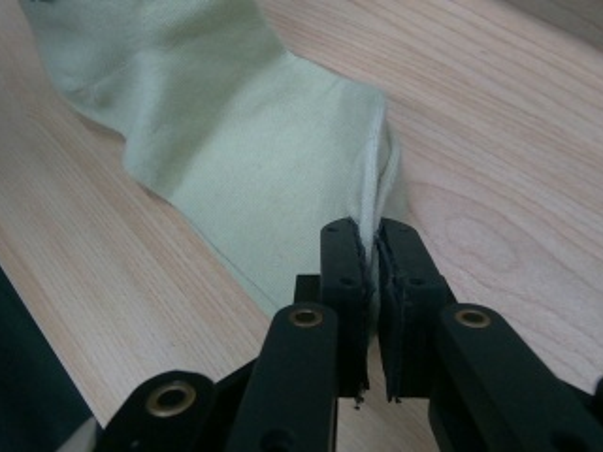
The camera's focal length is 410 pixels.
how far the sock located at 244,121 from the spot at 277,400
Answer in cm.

13.4

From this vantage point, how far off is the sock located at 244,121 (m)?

0.169

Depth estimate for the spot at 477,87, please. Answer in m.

0.142

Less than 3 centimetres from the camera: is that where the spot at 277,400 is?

no

